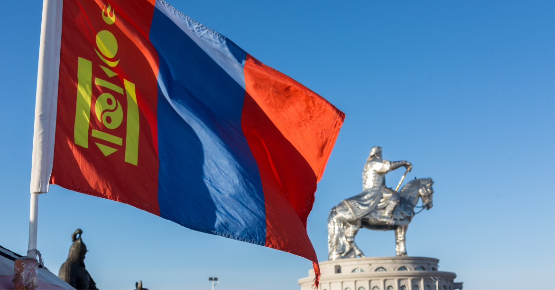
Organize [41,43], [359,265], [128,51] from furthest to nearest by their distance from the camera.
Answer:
[359,265] → [128,51] → [41,43]

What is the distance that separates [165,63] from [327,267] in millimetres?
20974

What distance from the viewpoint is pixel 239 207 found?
5.95 meters

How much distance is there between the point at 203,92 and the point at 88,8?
1.49m

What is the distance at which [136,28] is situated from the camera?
589cm

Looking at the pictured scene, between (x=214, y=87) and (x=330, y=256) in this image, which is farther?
(x=330, y=256)

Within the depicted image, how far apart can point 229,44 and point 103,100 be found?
1.73 metres

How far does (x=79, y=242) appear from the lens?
10.1 metres

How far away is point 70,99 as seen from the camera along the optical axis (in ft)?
16.8

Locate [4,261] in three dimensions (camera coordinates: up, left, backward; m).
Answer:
(-0.95, 2.23, -4.68)

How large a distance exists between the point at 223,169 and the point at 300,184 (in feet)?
3.86

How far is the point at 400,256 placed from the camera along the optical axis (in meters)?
25.4

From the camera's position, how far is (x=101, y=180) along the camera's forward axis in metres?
5.07

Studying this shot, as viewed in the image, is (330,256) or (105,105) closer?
(105,105)

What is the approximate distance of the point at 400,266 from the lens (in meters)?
24.9

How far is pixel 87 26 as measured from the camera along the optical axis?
5.45m

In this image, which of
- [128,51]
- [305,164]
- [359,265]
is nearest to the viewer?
[128,51]

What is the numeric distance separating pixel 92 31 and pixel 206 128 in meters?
1.52

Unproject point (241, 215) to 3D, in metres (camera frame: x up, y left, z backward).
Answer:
(-0.73, 0.37, -5.90)

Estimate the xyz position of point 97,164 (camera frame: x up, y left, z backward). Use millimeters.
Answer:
(-175, 1607, -5082)

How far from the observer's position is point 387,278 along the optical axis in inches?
968

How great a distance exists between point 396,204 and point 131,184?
2203 centimetres
